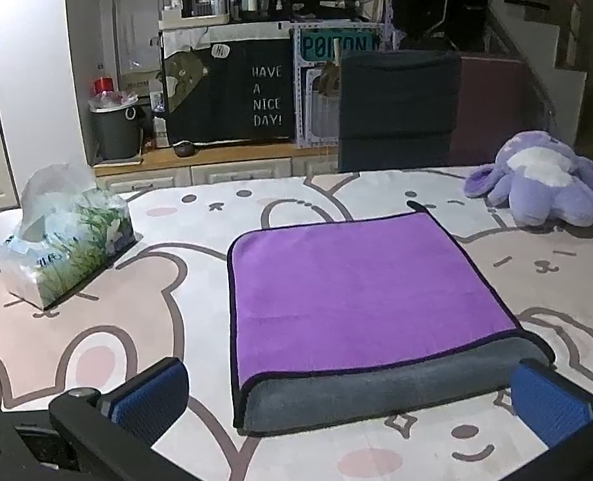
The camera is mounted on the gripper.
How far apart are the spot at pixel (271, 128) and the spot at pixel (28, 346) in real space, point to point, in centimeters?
198 cm
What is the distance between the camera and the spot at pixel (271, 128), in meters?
2.34 m
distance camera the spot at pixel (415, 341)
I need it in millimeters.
469 mm
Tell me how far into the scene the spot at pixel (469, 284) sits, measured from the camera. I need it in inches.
22 in
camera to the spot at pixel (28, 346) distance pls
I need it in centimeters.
48 cm
